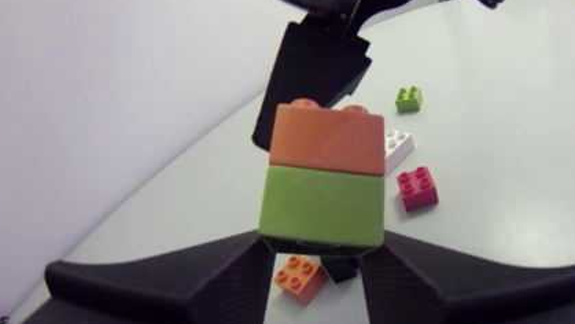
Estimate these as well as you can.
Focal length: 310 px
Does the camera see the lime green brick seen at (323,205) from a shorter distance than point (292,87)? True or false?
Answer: true
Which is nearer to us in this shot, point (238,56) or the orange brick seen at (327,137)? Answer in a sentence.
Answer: In the comparison between point (238,56) and the orange brick seen at (327,137), the closer to the camera is the orange brick seen at (327,137).
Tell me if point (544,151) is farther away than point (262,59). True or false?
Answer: false
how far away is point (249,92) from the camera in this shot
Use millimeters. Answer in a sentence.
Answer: In this image, the depth of point (249,92) is roughly 749 mm.
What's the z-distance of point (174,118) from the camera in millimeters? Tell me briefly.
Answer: Point (174,118) lies at roughly 661 mm from the camera.
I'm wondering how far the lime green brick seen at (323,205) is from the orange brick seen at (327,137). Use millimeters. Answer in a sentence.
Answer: The 3D distance between the orange brick seen at (327,137) and the lime green brick seen at (323,205) comes to 19 mm.
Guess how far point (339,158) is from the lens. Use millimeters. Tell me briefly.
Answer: Along the camera's viewing axis, point (339,158) is 87 mm out.
